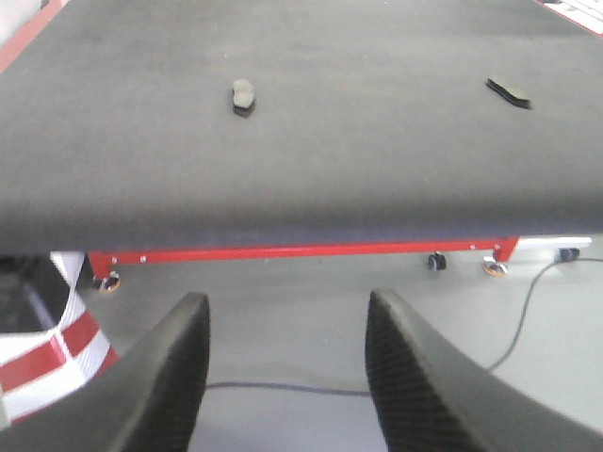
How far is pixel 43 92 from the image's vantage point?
0.731 meters

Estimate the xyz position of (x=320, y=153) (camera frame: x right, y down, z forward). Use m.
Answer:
(0.042, -0.072, 0.641)

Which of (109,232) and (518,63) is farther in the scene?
(518,63)

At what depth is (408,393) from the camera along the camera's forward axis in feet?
0.303

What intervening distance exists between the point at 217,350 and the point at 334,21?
896 millimetres

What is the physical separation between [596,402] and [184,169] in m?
1.220

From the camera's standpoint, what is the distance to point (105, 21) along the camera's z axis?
1013 mm

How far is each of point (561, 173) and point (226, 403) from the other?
0.894 m

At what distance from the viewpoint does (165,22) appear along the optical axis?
3.373ft

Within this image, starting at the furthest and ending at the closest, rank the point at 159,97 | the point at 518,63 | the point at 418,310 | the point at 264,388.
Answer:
the point at 418,310
the point at 264,388
the point at 518,63
the point at 159,97

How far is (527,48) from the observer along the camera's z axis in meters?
1.017

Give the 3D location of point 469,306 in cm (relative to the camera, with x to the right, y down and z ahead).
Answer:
(54.0, 30.7, 141.1)

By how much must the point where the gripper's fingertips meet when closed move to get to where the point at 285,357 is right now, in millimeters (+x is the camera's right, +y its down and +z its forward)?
(-13, 379, 1130)

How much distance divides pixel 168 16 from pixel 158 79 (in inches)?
13.65

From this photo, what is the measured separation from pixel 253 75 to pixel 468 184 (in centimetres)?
41.9

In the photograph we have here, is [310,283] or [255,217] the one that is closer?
[255,217]

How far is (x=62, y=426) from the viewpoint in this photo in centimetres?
6.2

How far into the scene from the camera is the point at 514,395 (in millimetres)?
74

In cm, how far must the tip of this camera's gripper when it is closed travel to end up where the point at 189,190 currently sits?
46.5

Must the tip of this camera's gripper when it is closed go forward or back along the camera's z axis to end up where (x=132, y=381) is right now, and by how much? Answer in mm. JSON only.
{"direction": "back", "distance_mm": 44}

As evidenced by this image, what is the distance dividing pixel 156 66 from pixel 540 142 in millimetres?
641

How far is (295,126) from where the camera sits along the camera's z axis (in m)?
0.694

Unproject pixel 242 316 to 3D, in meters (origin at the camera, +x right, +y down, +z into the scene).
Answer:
(-0.139, 0.324, 1.348)

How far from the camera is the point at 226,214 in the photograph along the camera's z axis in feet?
1.825

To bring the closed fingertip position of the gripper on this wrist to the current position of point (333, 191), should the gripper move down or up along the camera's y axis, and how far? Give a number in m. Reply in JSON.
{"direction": "up", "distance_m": 0.047}

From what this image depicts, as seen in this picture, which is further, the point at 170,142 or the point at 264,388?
the point at 264,388

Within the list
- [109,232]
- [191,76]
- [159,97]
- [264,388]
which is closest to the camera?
[109,232]
